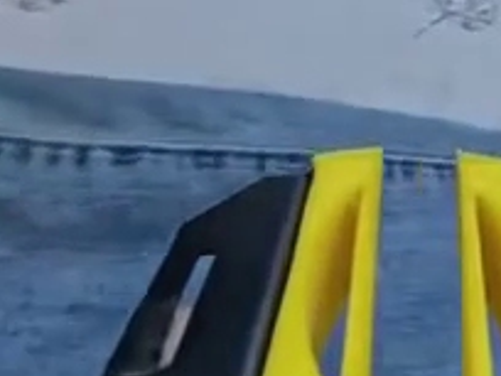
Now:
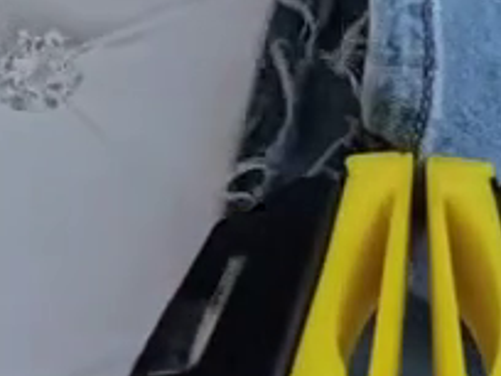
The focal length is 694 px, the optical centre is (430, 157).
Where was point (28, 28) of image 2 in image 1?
out of view
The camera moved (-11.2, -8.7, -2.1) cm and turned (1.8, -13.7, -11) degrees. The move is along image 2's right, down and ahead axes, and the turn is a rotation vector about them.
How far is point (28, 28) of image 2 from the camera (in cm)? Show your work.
Match in image 1: out of view, so can't triangulate
Estimated depth ≈ 24.4 cm
